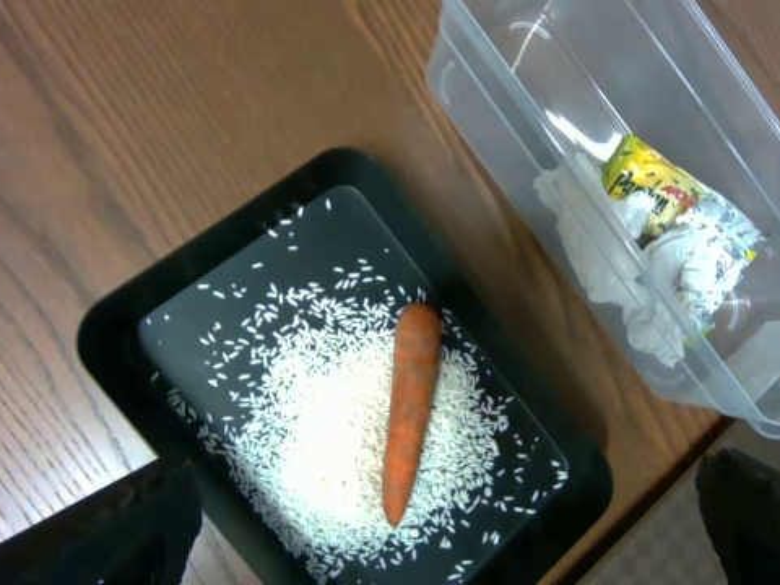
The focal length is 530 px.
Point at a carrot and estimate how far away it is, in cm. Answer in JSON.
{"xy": [418, 330], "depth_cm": 31.3}
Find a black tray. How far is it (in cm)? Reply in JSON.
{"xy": [122, 350], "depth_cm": 29.6}
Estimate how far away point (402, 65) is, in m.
0.36
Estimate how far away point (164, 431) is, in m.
0.29
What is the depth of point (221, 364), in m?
0.31
